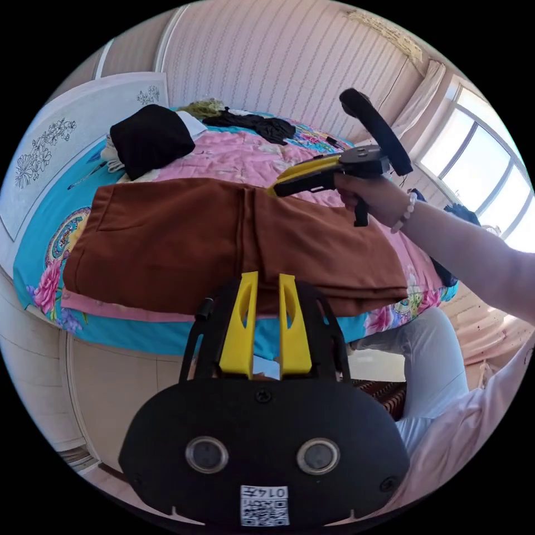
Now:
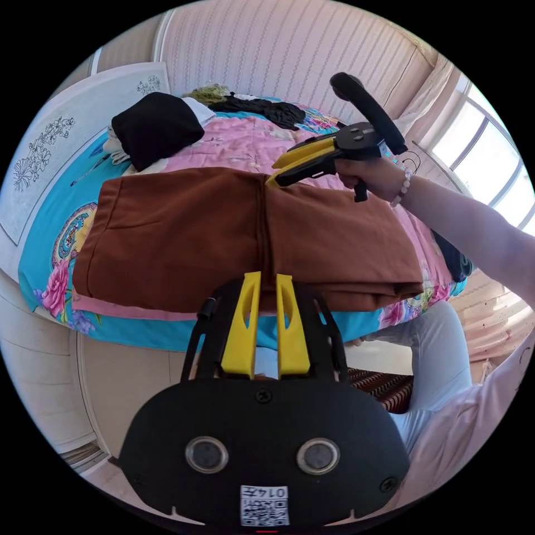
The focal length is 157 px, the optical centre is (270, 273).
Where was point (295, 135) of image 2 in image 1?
[283, 149]
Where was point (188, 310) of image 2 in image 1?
[167, 311]
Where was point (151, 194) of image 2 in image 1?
[140, 201]
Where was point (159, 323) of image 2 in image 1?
[141, 325]
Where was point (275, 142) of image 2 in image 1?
[262, 156]
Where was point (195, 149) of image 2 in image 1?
[186, 161]
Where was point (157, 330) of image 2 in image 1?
[140, 332]
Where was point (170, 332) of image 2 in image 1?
[152, 334]
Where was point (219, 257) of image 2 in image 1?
[198, 260]
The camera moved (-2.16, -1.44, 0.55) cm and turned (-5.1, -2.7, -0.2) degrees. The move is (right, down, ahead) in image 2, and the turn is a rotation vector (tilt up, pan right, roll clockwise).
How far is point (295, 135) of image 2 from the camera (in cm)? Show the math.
Same point in image 1: (283, 149)
Lens distortion: too large to triangulate
Depth by eye ≈ 48.6 cm
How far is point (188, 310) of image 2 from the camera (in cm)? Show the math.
Same point in image 1: (167, 311)
Lens distortion: too large to triangulate
Depth by eye ≈ 17.8 cm
